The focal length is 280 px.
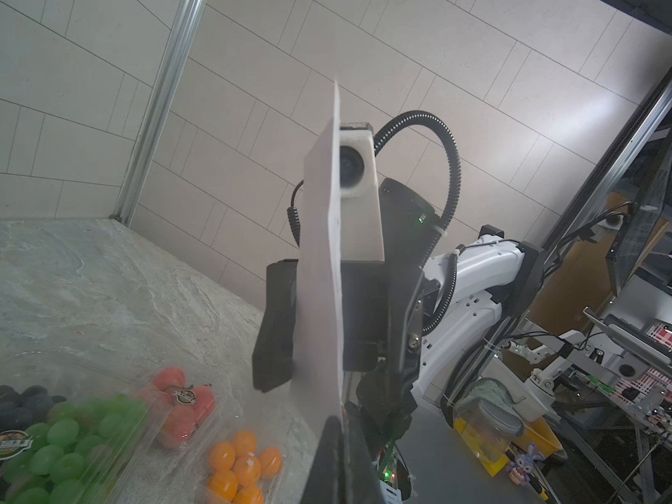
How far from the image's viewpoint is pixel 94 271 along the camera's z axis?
521 mm

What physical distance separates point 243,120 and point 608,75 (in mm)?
811

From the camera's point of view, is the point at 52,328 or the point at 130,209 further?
the point at 130,209

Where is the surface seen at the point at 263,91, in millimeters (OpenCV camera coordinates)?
(-172, -359, 695)

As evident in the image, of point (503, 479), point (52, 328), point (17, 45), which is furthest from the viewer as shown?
point (503, 479)

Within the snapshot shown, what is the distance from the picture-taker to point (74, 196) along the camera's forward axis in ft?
2.114

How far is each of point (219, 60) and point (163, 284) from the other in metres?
0.509

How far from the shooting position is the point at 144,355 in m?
0.416

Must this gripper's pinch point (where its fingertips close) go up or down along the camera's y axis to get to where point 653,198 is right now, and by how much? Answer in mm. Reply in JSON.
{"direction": "up", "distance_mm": 139}

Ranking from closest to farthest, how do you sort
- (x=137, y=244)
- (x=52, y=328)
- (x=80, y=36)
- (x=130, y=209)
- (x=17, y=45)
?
(x=52, y=328) → (x=17, y=45) → (x=80, y=36) → (x=137, y=244) → (x=130, y=209)

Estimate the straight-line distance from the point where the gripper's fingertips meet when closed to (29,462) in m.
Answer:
0.255

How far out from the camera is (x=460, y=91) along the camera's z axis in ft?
2.094

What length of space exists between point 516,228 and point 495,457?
477mm

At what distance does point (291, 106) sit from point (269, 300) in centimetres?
65.7

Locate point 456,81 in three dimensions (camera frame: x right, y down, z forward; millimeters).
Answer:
(269, -354, 637)

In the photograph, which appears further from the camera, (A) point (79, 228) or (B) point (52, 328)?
(A) point (79, 228)

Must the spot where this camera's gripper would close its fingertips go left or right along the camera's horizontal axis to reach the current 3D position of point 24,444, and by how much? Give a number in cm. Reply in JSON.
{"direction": "left", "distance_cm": 22.3}

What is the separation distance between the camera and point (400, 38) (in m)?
0.641

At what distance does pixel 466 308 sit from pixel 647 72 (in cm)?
63.9

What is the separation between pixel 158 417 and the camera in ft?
0.915

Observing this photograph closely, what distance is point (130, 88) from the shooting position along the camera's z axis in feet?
2.138

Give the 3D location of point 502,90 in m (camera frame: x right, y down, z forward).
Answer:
(0.368, -0.332, 0.627)

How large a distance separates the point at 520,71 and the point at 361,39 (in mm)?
354

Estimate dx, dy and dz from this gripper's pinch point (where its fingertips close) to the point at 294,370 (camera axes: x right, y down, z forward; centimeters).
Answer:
(-2.2, -0.1, 4.0)

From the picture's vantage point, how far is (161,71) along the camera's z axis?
2.267ft

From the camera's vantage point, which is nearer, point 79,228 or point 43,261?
point 43,261

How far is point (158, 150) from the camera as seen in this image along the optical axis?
0.747 metres
